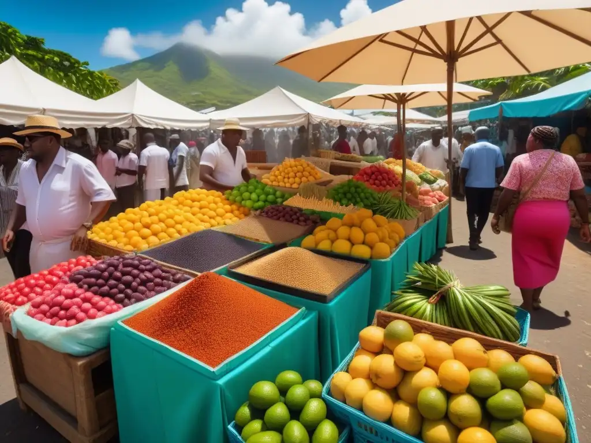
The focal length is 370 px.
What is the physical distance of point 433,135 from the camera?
799 cm

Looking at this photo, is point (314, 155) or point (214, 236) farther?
point (314, 155)

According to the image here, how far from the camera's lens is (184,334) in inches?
70.4

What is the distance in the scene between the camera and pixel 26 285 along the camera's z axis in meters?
2.41

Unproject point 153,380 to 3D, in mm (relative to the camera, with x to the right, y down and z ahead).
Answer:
(-684, 767, 1784)

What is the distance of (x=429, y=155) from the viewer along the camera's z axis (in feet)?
27.1

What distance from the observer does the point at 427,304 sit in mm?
2072

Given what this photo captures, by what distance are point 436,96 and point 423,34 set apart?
4148mm

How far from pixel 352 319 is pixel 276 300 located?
67cm

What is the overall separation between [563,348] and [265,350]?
292 cm

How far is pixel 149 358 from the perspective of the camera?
1.76 meters

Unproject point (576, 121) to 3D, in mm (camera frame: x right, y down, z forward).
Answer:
(7603, -2711, 10055)

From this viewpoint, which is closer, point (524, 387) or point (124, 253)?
point (524, 387)

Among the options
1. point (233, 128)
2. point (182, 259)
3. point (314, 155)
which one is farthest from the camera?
point (314, 155)

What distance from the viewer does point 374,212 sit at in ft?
14.2

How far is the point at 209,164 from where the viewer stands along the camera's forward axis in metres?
4.75

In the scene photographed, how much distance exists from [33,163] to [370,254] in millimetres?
2747

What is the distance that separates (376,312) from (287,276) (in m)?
0.64

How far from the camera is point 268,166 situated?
7.75 m

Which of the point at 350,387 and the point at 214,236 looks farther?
the point at 214,236

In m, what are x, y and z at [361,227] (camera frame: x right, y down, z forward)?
(0.57, 0.05, 3.20)

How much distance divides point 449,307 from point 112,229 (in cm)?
285

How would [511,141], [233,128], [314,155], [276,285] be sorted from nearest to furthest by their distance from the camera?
[276,285] < [233,128] < [314,155] < [511,141]
